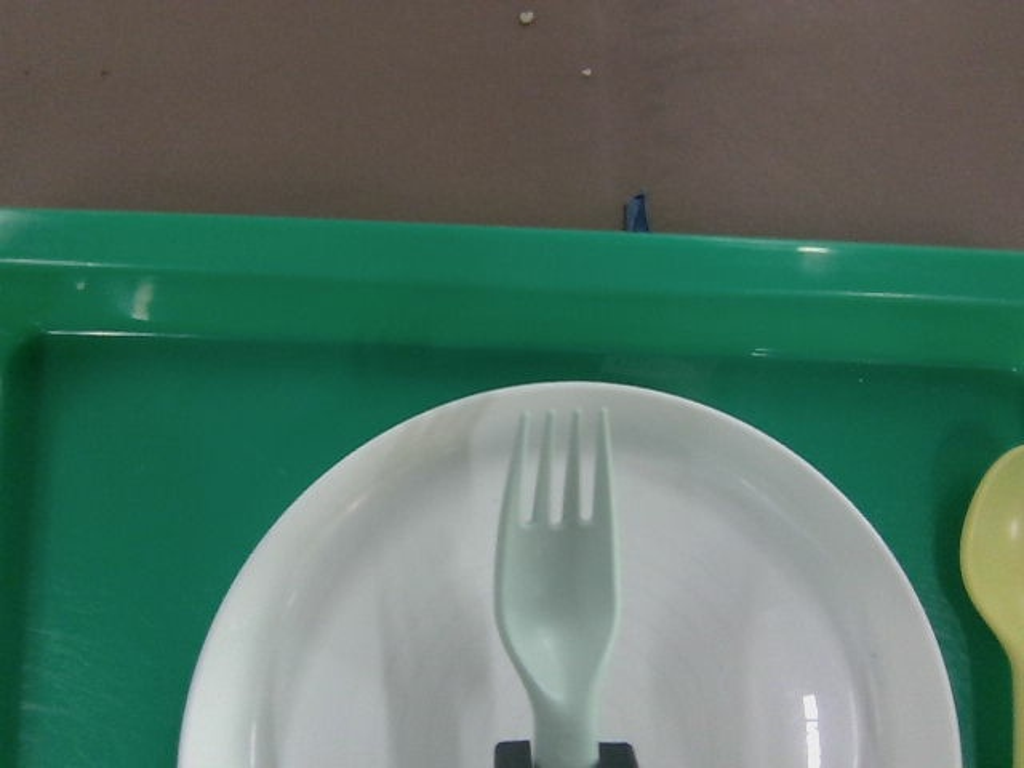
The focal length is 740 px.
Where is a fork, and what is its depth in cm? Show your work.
Location: (556, 594)
Opposite edges: (494, 591), (616, 588)
Apparent span = √((616 - 494)² + (591 - 588)²) = 122 px
Actual span ≈ 2.9 cm
Depth = focal length · actual span / apparent span = 740 · 2.9 / 122 = 17.6 cm
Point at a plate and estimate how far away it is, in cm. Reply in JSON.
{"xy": [319, 640], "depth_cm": 18.4}
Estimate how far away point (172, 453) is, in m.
0.199
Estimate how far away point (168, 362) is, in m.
0.201
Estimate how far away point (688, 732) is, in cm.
18.9
